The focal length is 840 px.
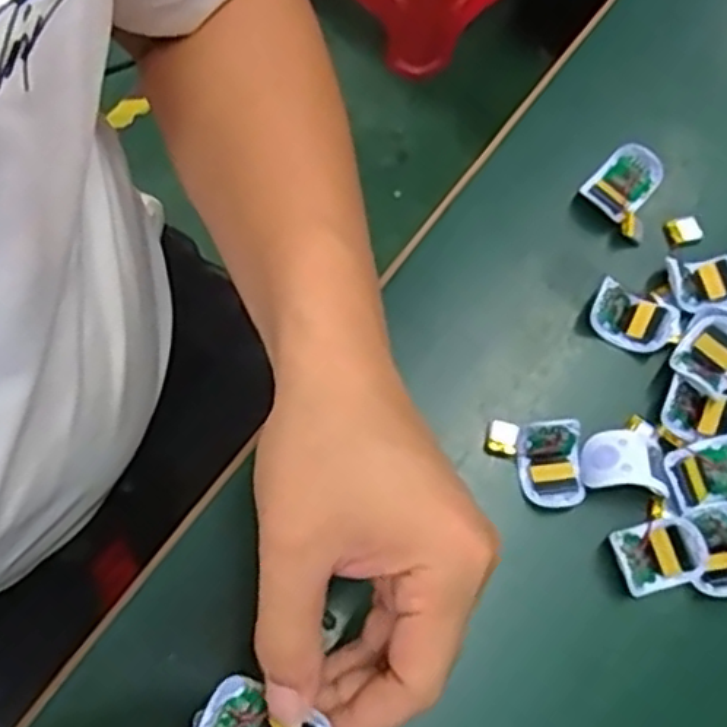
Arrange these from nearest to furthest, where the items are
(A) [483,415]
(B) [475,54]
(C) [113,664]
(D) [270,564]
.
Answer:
(D) [270,564]
(C) [113,664]
(A) [483,415]
(B) [475,54]

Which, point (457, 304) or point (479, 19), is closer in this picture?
point (457, 304)

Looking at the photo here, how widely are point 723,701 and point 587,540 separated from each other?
9.2cm

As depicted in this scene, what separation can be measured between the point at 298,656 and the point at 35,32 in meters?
0.21

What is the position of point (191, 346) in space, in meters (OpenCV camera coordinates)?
(-0.124, -0.012, 0.599)

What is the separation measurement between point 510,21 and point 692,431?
111.2 cm

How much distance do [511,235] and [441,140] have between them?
949mm

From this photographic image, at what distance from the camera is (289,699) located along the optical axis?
0.28 meters

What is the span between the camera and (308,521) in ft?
0.90

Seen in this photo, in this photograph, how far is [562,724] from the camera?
15.72 inches

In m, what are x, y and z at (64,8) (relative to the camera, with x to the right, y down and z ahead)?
(-0.096, -0.115, 0.261)

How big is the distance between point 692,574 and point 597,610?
0.05 m

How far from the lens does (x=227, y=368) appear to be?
601 mm

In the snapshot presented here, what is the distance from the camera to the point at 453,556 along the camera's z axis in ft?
0.90

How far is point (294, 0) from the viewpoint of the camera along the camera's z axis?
0.38 metres

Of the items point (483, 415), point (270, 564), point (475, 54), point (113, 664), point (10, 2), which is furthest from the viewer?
point (475, 54)

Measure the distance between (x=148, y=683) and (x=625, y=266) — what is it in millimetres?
334

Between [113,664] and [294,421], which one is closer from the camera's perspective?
[294,421]

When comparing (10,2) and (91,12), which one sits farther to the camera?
(91,12)

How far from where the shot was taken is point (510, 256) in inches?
19.16

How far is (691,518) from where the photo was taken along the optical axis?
0.42 m

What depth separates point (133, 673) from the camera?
1.272ft

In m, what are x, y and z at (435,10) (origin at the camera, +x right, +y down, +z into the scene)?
(0.115, -0.564, 1.336)
